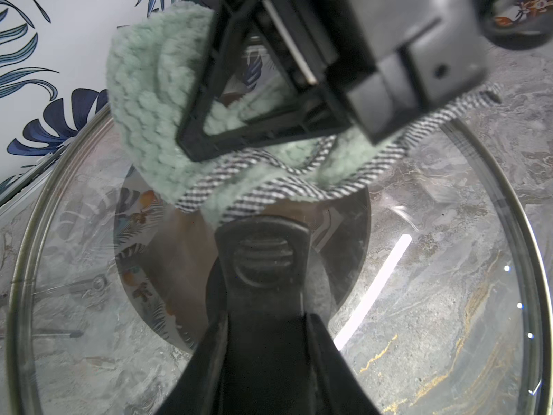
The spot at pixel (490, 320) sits 309 millimeters from the camera.
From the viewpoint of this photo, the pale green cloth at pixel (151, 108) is 105 millimeters away.
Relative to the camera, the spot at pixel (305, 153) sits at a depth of 111 millimeters.
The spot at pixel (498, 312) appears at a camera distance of 311 millimeters.
